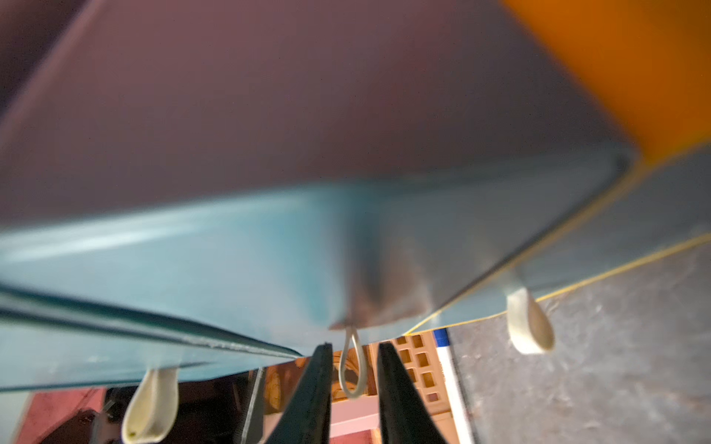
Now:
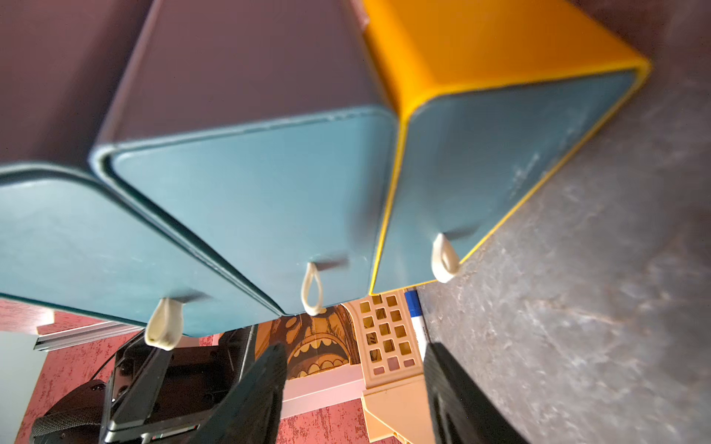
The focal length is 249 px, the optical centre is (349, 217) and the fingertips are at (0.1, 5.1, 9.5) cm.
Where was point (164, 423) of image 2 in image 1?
out of view
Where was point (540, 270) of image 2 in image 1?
[675, 352]
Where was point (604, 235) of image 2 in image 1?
out of view
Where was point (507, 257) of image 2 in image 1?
[605, 318]
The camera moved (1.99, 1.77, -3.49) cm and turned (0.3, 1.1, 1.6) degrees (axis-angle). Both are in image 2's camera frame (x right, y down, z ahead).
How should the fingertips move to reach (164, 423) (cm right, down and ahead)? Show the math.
Match in image 1: out of view, so can't triangulate
Depth ≈ 19.0 cm
Right of the camera ≈ -14.2 cm
Down from the camera ≈ 14.7 cm
Offset = (right, down, depth) - fingertips = (-14.2, 14.7, 19.0) - (0.1, 5.1, 9.5) = (-14.3, 9.6, 9.5) cm
Is that point where the fingertips would close? no
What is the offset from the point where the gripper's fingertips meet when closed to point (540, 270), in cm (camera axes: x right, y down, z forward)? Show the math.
Match in image 1: (675, 352)
Lens distortion: small
Without the rotation = (675, 352) rotated by (-0.3, -1.1, -1.6) degrees = (667, 341)
Parallax in x = 667 - 540 = 127 px
Pixels from centre = 667 - 349 = 318 px
Depth = (focal length * move right - pixels from centre * move ahead) / parallax = (249 * 1.99 - 318 * (-3.49)) / 127 = (495.51 - (-1109.82)) / 127 = 1605.33 / 127 = 12.6 cm
Right of the camera ≈ 9.7 cm
Down from the camera ≈ 2.5 cm
Offset = (right, down, depth) - fingertips = (9.7, 2.5, 12.6) - (0.1, 5.1, 9.5) = (9.6, -2.6, 3.1) cm
Is that point where the fingertips would close? no
